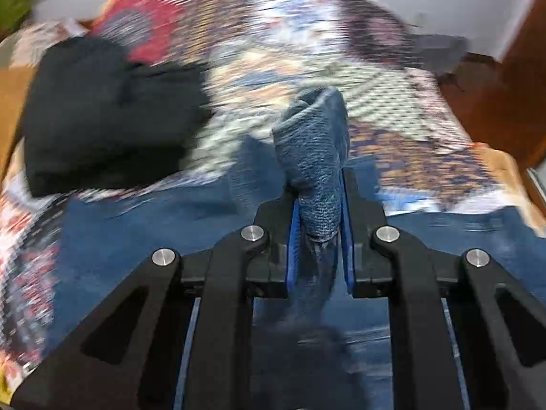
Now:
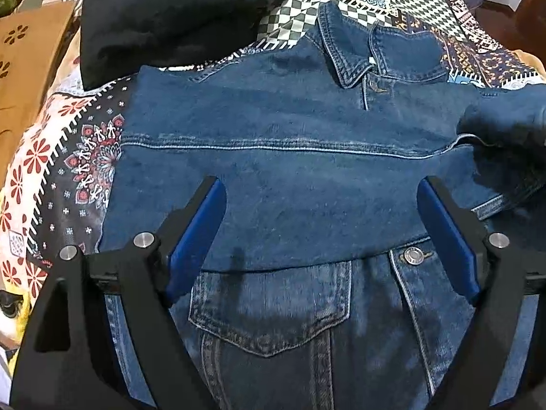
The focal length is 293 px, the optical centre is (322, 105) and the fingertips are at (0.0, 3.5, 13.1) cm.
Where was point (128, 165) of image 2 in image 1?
[63, 297]
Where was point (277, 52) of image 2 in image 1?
[191, 191]
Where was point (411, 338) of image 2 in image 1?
out of view
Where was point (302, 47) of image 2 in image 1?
[214, 189]
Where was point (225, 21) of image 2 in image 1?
[143, 152]
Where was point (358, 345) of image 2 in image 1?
out of view
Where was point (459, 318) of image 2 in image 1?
out of view
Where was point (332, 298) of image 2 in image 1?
out of view
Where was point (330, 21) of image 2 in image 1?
[242, 163]
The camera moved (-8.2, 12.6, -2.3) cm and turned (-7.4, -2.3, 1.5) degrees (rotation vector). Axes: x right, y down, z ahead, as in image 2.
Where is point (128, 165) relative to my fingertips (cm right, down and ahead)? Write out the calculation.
Same point in image 1: (63, 297)
Lens distortion: too large to triangulate
Depth ≈ 21.1 cm
Right of the camera ≈ -17.0 cm
Down from the camera ≈ 5.2 cm
From the fingertips = (right, down, depth) - fingertips = (-17.0, 5.2, 21.1) - (0.0, 3.5, 13.1) = (-17.0, 1.7, 8.0) cm
Would closing now pinch that exact spot? no
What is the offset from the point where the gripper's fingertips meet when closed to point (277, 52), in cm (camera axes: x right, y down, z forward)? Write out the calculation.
Same point in image 1: (191, 191)
Lens distortion: too large to triangulate
Depth ≈ 33.0 cm
Right of the camera ≈ -5.2 cm
Down from the camera ≈ -6.1 cm
From the fingertips = (right, down, depth) - fingertips = (-5.2, -6.1, 33.0) - (0.0, 3.5, 13.1) = (-5.2, -9.6, 19.9) cm
Would closing now pinch that exact spot? no
